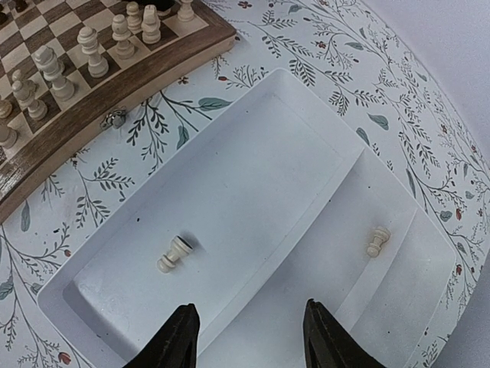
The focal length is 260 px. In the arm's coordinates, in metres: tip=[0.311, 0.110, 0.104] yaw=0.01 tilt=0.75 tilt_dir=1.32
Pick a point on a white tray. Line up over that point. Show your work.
White tray: pixel (246, 188)
Where the gripper would land: (219, 287)
Gap right in the image ≈ 0.022 m
Gap up in the image ≈ 0.078 m
Image right, in the arm's axes = (cos(yaw), sin(yaw)) = (cos(0.01), sin(0.01)) = (1.000, 0.010)
Image up, in the arm's axes = (-sin(yaw), cos(yaw)) = (-0.010, 1.000)
Move = gap right · image right + gap up · image up = 0.022 · (1.000, 0.010) + 0.078 · (-0.010, 1.000) = (0.021, 0.078) m
New position = tip + move = (0.311, 0.110) + (0.021, 0.078) = (0.332, 0.188) m
Distance to move = √(0.021² + 0.078²) = 0.081 m
Lined up before the move (within 0.02 m)? 0.081 ≥ 0.02, so no
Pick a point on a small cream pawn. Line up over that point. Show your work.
Small cream pawn: pixel (125, 49)
Where the gripper would land: (219, 287)
Gap right in the image ≈ -0.088 m
Gap up in the image ≈ 0.184 m
Image right, in the arm's axes = (cos(yaw), sin(yaw)) = (cos(0.01), sin(0.01)) = (1.000, 0.010)
Image up, in the arm's axes = (-sin(yaw), cos(yaw)) = (-0.010, 1.000)
Move = gap right · image right + gap up · image up = -0.088 · (1.000, 0.010) + 0.184 · (-0.010, 1.000) = (-0.090, 0.183) m
New position = tip + move = (0.311, 0.110) + (-0.090, 0.183) = (0.221, 0.293) m
Distance to move = √((-0.090)² + 0.183²) = 0.204 m
Lined up before the move (within 0.02 m)? 0.204 ≥ 0.02, so no
